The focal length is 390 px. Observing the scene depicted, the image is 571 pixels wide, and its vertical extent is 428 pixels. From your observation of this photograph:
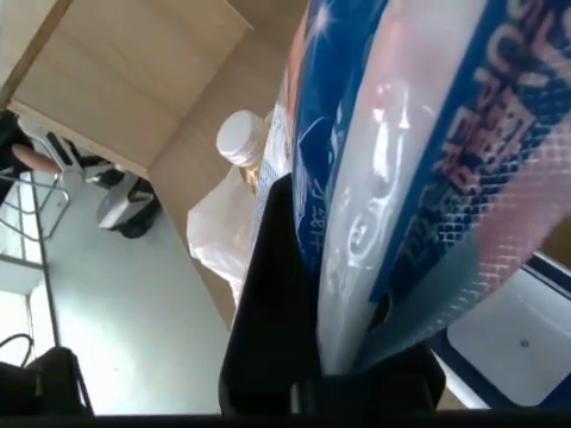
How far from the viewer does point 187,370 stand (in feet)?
5.323

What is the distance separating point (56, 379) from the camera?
1.822 ft

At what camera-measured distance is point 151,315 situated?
6.178ft

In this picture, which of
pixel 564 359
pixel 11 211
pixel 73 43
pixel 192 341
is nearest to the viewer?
pixel 564 359

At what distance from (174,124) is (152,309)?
1.433 m

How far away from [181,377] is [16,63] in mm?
1428

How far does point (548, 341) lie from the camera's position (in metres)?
0.237

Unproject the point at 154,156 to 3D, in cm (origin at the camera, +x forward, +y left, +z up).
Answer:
(71.7, 24.7, 10.9)

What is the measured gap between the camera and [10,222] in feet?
9.691

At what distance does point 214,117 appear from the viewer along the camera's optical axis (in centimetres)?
65.4

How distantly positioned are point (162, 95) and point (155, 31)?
0.346 feet

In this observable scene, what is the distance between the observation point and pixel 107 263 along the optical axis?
2.305 m

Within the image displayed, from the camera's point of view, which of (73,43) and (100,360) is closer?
(73,43)

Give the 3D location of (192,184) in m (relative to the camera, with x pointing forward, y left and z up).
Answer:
(0.617, 0.150, 0.047)

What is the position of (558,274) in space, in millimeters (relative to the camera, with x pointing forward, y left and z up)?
(236, -162, -36)

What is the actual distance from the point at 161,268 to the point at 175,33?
1.567 meters

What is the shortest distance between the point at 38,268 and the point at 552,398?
10.099 ft

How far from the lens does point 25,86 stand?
552mm

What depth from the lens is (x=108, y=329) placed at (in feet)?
6.678

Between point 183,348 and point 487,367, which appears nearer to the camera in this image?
point 487,367

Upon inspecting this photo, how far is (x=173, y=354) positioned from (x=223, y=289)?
139.8cm

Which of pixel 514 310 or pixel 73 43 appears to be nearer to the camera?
pixel 514 310

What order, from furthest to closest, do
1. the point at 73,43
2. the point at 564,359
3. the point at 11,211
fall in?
the point at 11,211 → the point at 73,43 → the point at 564,359
